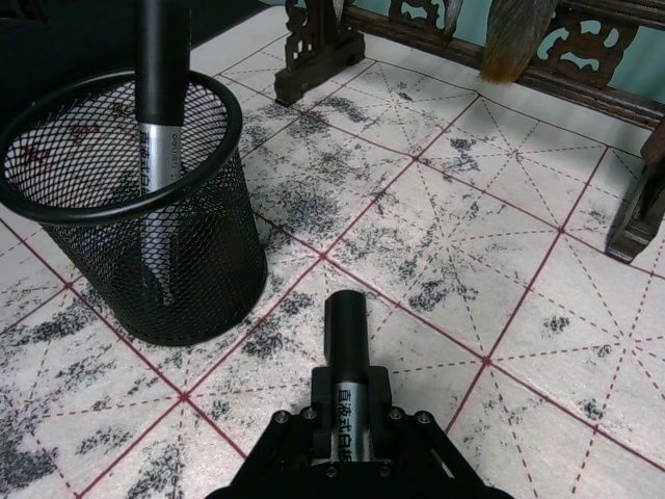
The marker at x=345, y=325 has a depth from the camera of 0.170 m.
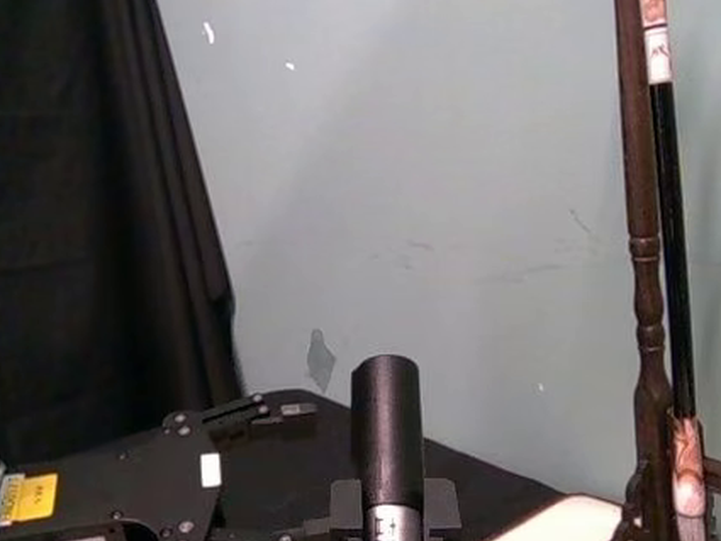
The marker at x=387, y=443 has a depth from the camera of 0.165 m.
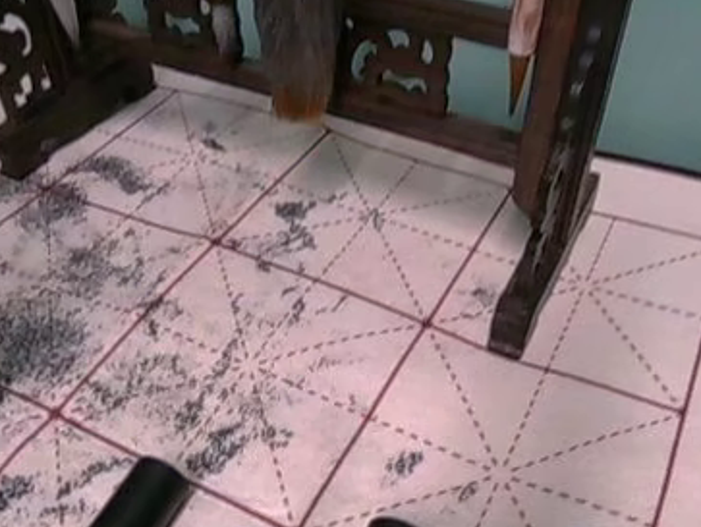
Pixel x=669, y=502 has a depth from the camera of 0.236 m.
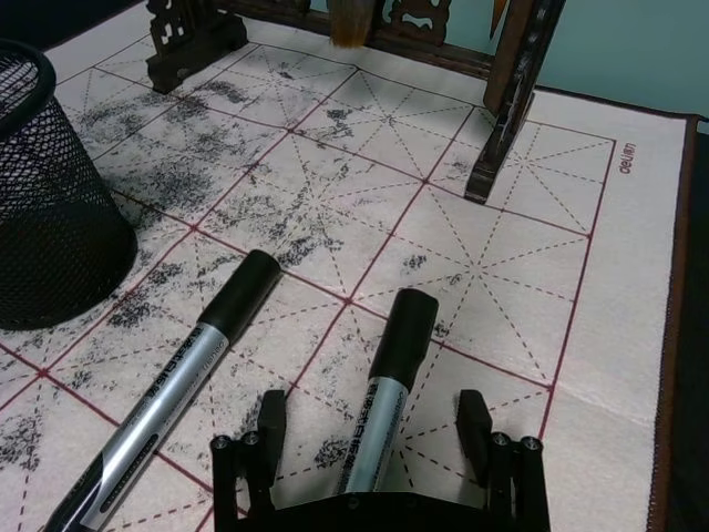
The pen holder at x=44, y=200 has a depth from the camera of 0.175 m.
